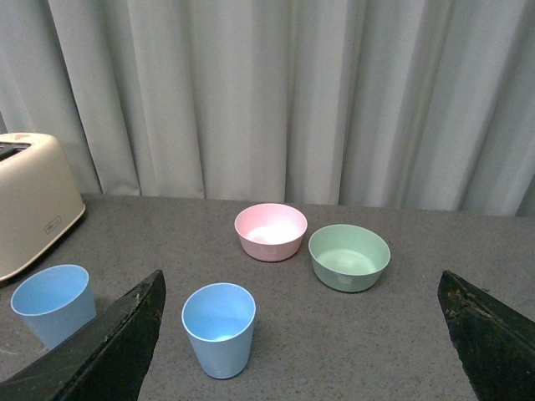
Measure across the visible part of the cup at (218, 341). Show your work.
True size ≈ 10.0 cm
Edge pixels: (218, 283), (218, 378)
Size in pixels = 378 − 283 = 95 px
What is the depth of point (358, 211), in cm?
66.9
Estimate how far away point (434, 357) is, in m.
0.388
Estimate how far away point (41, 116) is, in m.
0.617
